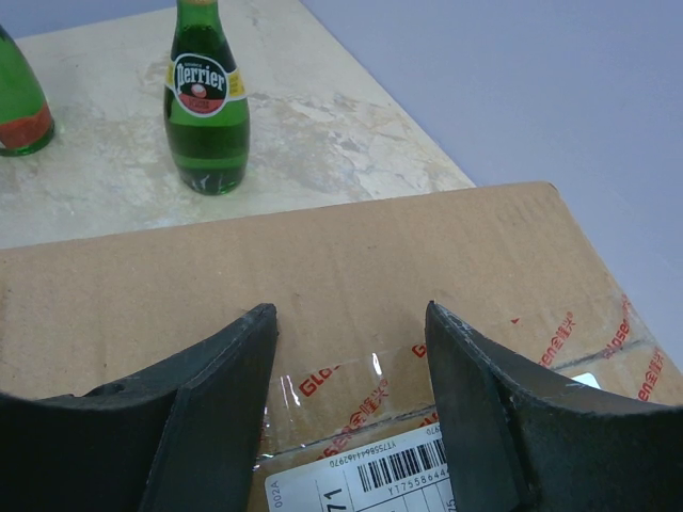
Prompt: Suppose the left side of the image were blacked out. Would the part of the box at pixel column 98, row 308 be hidden?
Response: yes

Prompt: If you had to point to where the box at pixel column 98, row 308 is, would you point right or left of centre?
Response: left

